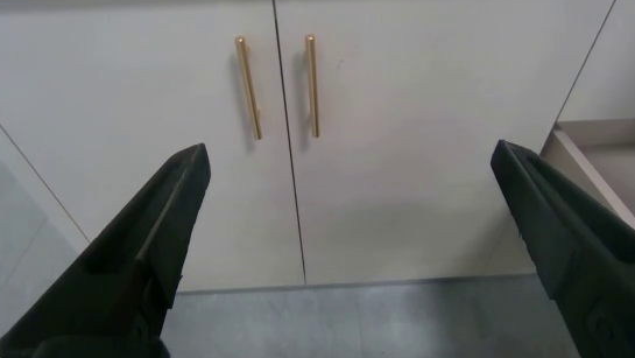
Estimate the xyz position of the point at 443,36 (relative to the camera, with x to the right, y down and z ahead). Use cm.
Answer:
(14.9, -16.9, 44.1)

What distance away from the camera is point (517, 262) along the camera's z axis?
831 mm

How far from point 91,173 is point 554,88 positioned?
67.6 cm

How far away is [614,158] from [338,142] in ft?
1.895

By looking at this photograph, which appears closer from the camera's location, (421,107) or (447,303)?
(421,107)

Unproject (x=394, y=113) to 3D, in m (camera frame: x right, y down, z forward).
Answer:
(0.106, -0.091, 0.520)

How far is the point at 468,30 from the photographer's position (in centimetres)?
43.7

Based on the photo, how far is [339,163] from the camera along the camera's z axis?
1.906 ft

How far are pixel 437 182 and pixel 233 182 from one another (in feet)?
1.088

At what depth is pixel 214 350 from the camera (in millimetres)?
851

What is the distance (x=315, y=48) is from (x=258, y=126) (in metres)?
0.133

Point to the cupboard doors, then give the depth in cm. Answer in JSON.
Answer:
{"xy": [296, 133], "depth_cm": 53.3}

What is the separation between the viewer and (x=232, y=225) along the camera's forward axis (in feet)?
2.205

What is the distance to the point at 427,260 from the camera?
0.796 meters

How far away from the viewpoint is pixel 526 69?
48.1 centimetres

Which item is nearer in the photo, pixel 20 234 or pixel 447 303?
pixel 20 234

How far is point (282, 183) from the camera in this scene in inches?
23.77

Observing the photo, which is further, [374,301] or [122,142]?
[374,301]
